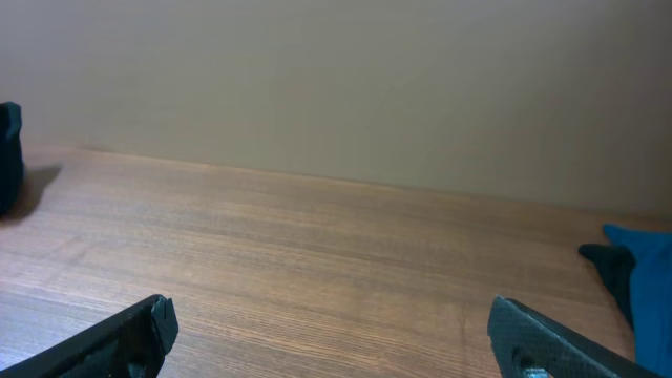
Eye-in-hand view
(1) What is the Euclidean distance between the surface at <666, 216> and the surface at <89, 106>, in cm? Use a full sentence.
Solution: distance from the surface at <666, 216> to the surface at <89, 106> is roughly 105.6 centimeters
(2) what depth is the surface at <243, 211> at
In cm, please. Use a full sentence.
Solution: The depth of the surface at <243, 211> is 51.8 centimeters.
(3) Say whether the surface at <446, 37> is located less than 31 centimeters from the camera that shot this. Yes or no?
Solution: No.
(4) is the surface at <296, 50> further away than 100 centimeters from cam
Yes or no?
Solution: No.
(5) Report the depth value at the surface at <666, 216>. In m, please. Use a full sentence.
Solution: Relative to the camera, the surface at <666, 216> sits at a depth of 0.546 meters.
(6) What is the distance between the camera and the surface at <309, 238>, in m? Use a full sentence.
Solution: Looking through the camera, the surface at <309, 238> is about 0.461 meters away.
